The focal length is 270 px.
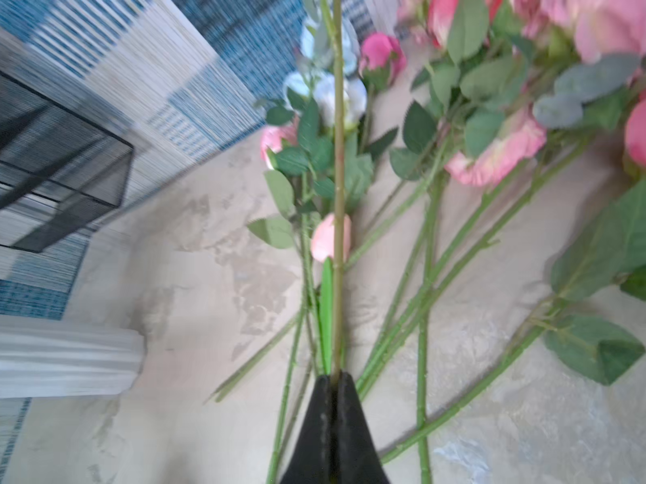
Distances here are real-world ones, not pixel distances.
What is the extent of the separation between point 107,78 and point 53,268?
1.717ft

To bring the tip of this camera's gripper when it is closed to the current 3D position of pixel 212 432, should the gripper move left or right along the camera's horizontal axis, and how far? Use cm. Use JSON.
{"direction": "left", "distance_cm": 11.9}

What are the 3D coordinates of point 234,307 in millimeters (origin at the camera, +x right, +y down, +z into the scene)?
(-109, 76, 343)

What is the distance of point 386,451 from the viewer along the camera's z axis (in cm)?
20.1

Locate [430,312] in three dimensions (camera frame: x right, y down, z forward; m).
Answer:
(0.087, 0.054, 0.217)

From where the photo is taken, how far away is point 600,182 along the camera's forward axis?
0.185 meters

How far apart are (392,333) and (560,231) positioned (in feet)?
0.461

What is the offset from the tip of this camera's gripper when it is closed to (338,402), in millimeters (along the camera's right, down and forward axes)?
(2, -6, -16)

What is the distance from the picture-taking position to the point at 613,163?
0.185 m

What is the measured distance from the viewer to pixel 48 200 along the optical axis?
0.652m

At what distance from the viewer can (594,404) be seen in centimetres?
15.2

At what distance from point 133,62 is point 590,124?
540 millimetres

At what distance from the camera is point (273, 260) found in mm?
335

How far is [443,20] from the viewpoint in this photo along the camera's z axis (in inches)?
9.15

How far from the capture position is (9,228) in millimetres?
654

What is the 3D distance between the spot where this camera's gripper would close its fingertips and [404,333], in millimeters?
140

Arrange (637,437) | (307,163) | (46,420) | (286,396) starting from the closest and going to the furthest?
(637,437) < (286,396) < (307,163) < (46,420)

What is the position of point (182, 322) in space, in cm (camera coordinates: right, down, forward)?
(-19.5, 10.6, 39.0)

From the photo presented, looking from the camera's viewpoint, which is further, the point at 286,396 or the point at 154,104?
the point at 154,104

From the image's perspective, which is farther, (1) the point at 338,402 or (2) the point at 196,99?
(2) the point at 196,99

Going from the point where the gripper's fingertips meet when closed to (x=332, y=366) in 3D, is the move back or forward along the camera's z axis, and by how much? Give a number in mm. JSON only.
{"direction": "forward", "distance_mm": 27}

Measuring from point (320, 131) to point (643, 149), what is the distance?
9.59 inches

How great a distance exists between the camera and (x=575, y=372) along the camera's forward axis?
0.529ft

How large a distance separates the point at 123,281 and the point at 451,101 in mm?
606

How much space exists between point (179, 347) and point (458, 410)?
0.341m

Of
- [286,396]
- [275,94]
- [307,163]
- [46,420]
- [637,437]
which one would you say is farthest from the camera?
[46,420]

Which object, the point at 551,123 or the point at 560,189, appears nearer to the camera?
the point at 551,123
